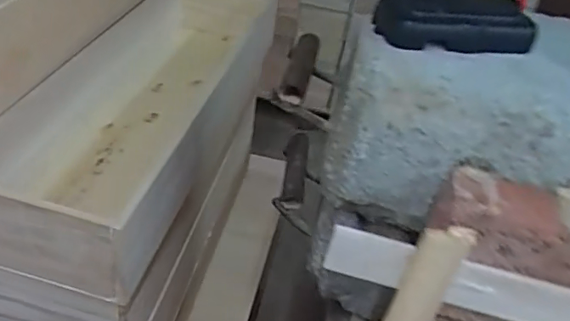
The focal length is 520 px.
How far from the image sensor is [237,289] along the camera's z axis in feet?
2.526

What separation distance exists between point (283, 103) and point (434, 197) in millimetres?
132

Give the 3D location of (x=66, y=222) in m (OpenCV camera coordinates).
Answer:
(-0.163, 0.047, 0.376)

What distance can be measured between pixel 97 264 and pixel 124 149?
0.704 ft

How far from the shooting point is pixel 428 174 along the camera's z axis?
1.180ft

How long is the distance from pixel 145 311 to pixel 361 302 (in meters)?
0.206

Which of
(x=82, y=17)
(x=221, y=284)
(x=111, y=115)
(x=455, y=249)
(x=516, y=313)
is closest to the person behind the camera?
(x=455, y=249)

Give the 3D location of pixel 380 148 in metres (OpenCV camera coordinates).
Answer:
(0.063, -0.008, 0.354)

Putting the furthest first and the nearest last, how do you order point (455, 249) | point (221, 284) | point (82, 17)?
point (221, 284)
point (82, 17)
point (455, 249)

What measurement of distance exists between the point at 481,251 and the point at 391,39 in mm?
150

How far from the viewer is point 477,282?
34.3 cm

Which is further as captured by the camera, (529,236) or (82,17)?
(82,17)

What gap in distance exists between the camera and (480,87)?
0.338 metres

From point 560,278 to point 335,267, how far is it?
139mm

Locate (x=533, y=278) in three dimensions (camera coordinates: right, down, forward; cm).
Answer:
(15.6, 7.4, 34.3)

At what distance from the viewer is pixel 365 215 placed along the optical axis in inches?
15.83

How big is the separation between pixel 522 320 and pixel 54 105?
480mm

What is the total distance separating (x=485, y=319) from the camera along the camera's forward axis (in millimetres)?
374

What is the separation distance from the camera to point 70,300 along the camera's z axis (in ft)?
1.440

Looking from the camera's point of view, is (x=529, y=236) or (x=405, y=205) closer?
(x=529, y=236)

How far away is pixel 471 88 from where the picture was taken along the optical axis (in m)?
0.337

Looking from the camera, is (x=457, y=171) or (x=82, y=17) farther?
(x=82, y=17)

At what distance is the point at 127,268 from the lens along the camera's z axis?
1.297 feet
